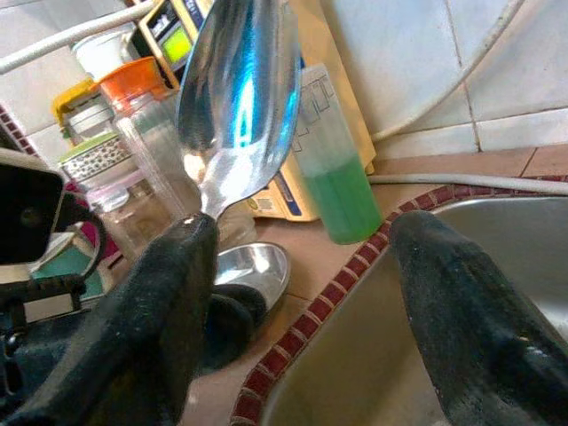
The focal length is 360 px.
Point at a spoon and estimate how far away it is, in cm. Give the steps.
Position in the image: (237, 160)
Endpoints: (178, 105), (296, 113)
Size in pixels = sqrt((296 - 178)**2 + (113 - 105)**2) = 118 px
Real size ~ 4.2 cm
Depth = focal length * real size / size in pixels = 360 * 4.2 / 118 = 12.8 cm
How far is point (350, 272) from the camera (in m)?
0.33
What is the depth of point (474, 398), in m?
0.06
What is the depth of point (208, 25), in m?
0.12
